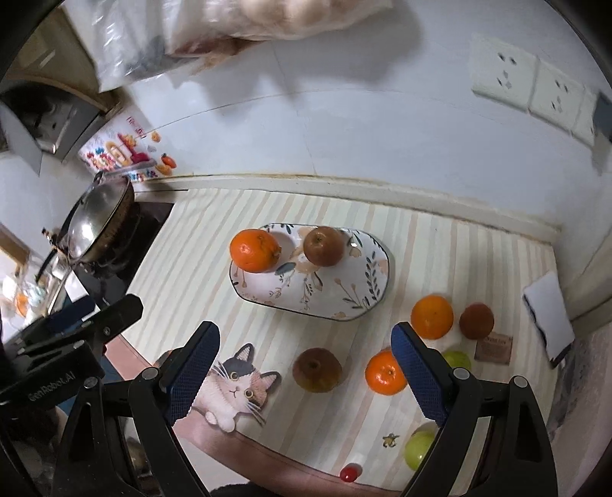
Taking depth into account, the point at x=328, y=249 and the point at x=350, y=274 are 59 mm apart.
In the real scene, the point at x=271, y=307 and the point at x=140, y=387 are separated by 326 mm, point to point.
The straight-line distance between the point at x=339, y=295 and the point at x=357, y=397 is 156 mm.
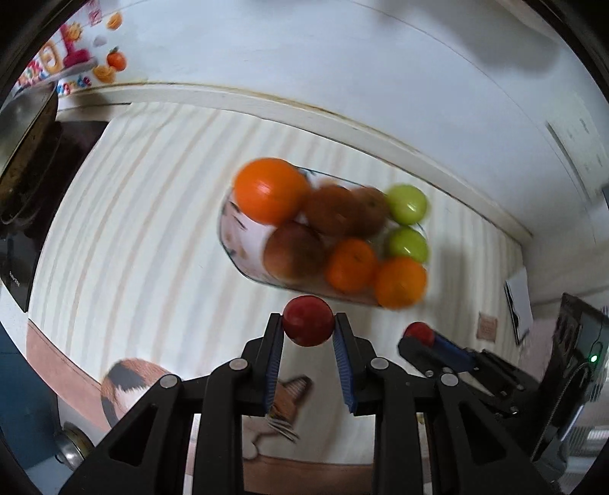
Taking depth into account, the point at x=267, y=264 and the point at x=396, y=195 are 172 mm apart.
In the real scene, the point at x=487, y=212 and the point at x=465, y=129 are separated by 212 mm, point to point.
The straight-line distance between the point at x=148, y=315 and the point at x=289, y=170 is 231 mm.
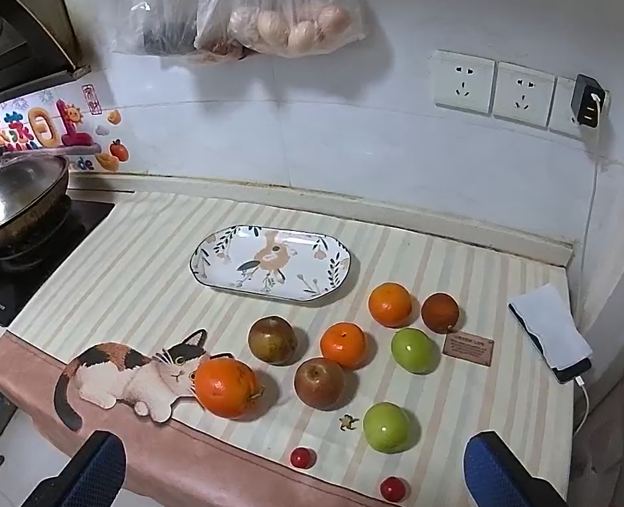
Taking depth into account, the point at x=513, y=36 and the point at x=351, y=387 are 524 mm apart.
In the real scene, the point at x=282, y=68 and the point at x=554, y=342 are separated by 586 mm, point to point.
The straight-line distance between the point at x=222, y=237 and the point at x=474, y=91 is 486 mm.
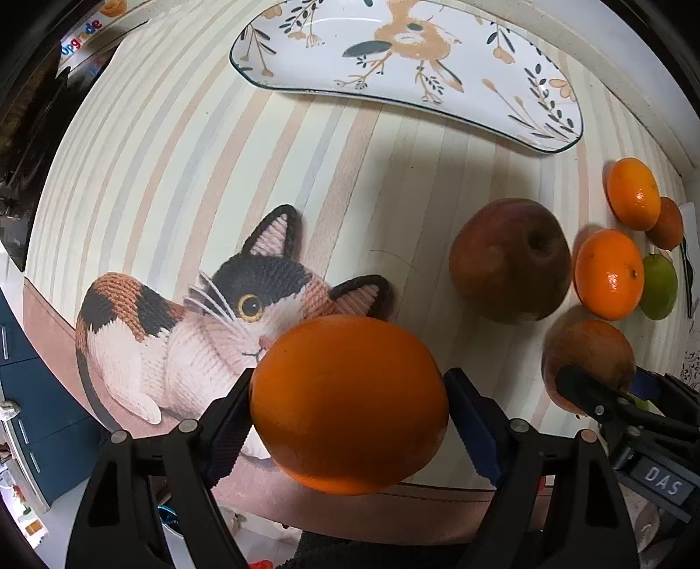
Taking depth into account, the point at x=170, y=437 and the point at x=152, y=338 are 121 mm apart.
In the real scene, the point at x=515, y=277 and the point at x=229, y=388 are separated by 162 mm, point to point.
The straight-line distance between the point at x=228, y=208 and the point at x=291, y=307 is 72 mm.
